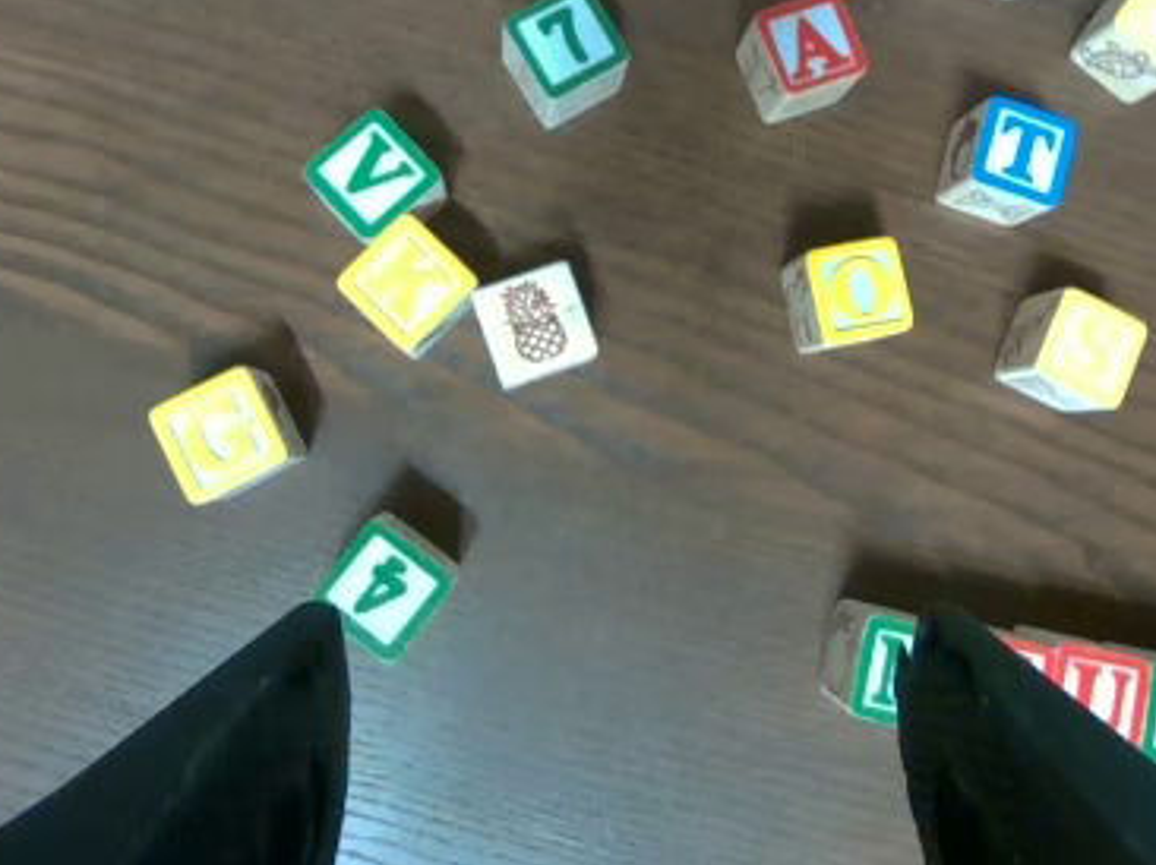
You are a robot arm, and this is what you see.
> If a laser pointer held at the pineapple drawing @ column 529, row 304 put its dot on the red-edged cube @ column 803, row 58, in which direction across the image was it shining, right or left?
right
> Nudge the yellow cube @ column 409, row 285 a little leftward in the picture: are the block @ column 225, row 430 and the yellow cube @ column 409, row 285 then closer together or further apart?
closer together
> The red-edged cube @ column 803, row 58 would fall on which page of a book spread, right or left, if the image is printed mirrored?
left
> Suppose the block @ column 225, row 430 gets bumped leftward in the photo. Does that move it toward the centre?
no
